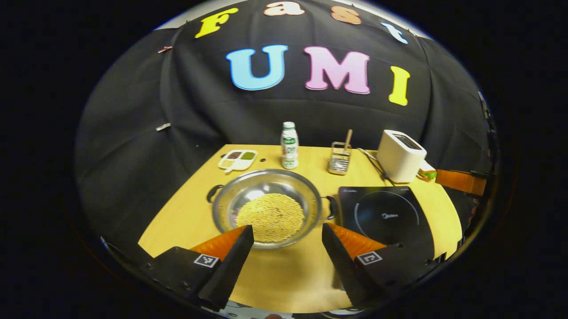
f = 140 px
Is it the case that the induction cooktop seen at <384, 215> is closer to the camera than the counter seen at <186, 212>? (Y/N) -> Y
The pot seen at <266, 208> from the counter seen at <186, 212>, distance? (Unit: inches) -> They're about 11.2 inches apart.
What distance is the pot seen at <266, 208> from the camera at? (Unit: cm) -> It's 39.2 centimeters away.
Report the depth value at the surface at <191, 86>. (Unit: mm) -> About 573 millimeters.
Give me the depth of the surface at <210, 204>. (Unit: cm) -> The surface at <210, 204> sits about 40.8 centimeters away.
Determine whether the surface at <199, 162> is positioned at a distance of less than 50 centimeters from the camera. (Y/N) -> N
